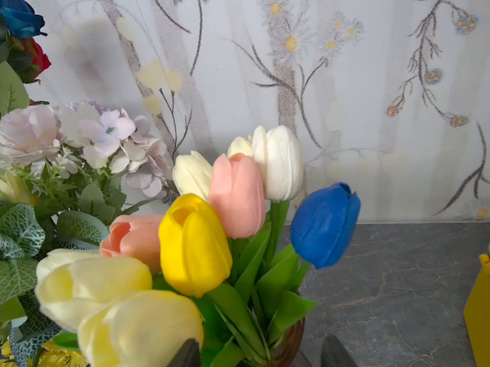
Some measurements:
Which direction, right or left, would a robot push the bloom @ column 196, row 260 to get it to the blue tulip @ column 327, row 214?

Right

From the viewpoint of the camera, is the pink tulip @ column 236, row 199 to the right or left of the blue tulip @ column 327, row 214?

Left

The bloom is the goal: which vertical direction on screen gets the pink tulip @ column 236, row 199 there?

Down

